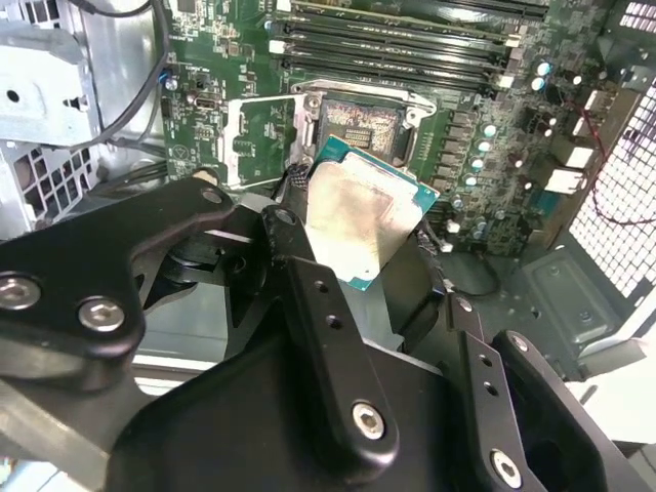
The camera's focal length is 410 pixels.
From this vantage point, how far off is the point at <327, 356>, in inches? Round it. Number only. 3
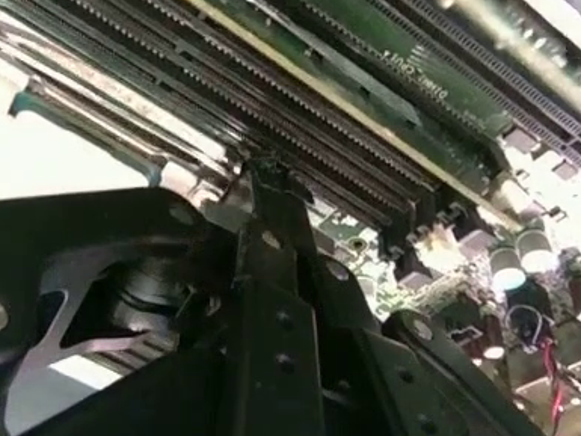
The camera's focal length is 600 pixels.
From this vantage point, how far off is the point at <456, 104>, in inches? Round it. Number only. 6
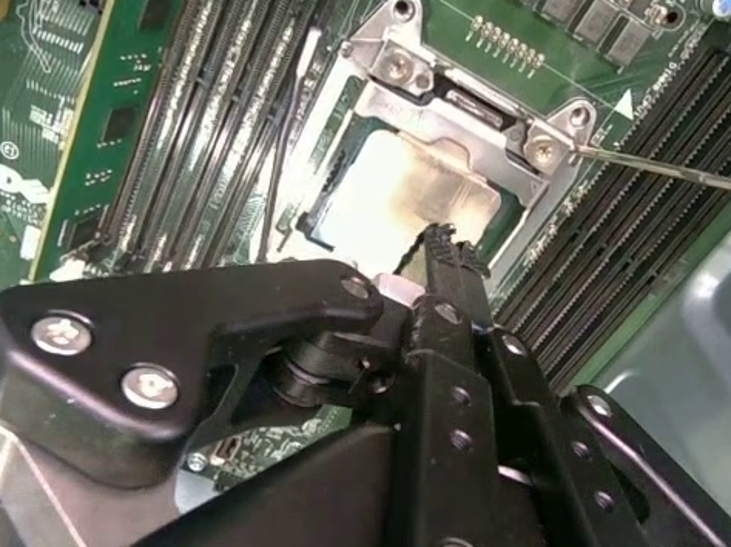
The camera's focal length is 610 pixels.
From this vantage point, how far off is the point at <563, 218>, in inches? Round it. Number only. 7
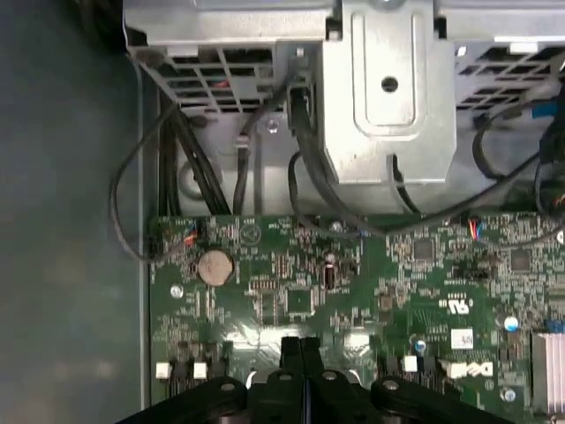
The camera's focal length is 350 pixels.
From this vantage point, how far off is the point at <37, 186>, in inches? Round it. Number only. 4
